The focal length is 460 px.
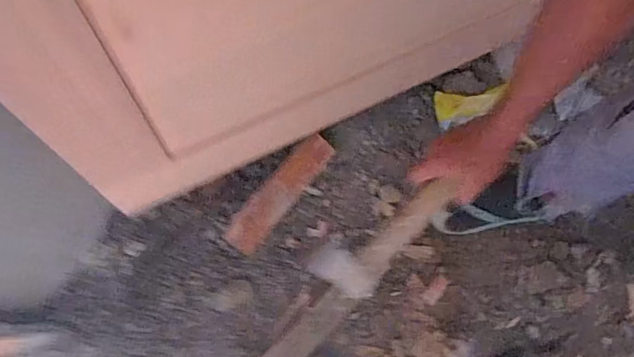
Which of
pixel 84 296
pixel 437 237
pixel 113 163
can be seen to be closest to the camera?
pixel 113 163

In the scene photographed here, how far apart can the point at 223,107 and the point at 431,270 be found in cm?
52.5

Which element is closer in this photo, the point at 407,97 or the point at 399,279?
the point at 399,279

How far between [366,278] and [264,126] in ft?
1.04

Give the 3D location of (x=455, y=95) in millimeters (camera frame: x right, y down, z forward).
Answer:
(301, -180, 1026)

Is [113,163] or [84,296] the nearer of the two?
[113,163]

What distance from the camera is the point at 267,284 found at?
2.912 feet

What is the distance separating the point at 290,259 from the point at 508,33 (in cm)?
61.9

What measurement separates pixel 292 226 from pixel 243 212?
0.10 m

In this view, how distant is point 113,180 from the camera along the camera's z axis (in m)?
0.66

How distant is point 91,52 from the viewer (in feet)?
1.47

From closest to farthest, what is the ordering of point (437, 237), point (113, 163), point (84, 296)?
point (113, 163)
point (84, 296)
point (437, 237)

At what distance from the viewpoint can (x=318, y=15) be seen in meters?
0.61

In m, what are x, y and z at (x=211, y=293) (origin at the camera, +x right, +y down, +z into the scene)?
(-0.207, 0.225, 0.879)

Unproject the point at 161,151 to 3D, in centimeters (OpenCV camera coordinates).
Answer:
(-23.2, -4.0, 67.0)

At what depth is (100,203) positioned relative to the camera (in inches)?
28.38

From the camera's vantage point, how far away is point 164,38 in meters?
0.49

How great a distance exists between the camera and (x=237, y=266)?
89.0 cm

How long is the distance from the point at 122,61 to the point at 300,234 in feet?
1.74

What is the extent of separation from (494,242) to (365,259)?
0.44 metres

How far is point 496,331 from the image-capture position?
88.4cm

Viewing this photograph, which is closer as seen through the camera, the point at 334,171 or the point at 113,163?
the point at 113,163

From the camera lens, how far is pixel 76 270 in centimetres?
83.4
